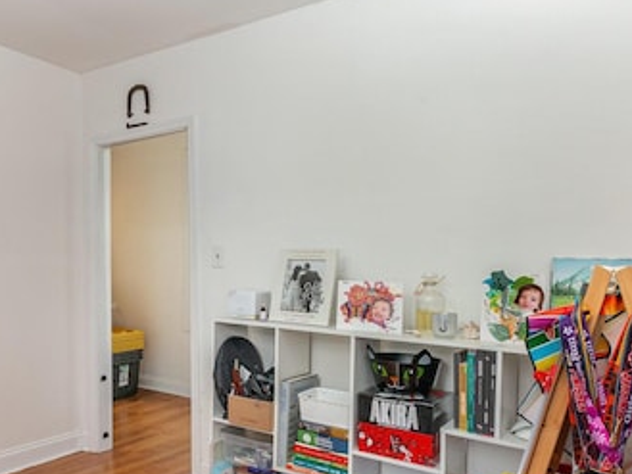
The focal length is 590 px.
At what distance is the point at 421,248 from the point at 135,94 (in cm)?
199

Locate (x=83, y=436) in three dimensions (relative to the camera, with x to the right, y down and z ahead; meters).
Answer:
(-1.53, 1.32, 3.61)

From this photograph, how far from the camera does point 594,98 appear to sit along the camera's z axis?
7.89 feet

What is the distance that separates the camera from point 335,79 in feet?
9.50

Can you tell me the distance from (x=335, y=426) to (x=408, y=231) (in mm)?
915

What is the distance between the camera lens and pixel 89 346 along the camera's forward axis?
3.62 meters

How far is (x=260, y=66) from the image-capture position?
10.2ft

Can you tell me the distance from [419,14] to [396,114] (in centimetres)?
43

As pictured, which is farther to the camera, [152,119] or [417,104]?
[152,119]

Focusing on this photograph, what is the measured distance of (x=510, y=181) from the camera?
252cm

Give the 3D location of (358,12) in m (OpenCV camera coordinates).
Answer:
(0.17, -1.04, 2.87)

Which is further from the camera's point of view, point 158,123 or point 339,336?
point 158,123

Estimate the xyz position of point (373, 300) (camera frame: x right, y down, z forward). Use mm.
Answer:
(228, 274, 2589)

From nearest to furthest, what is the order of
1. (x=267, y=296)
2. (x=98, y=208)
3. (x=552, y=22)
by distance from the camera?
(x=552, y=22) < (x=267, y=296) < (x=98, y=208)

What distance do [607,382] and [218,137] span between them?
7.36 ft

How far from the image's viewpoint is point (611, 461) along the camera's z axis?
4.93ft

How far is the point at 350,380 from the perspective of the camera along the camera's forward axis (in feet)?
8.48

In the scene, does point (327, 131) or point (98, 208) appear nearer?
point (327, 131)

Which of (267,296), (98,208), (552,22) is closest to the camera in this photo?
(552,22)

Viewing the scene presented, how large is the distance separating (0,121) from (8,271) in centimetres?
89

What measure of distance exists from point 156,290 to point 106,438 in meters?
1.93

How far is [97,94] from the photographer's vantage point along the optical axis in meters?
3.67

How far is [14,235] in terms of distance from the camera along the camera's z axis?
325cm
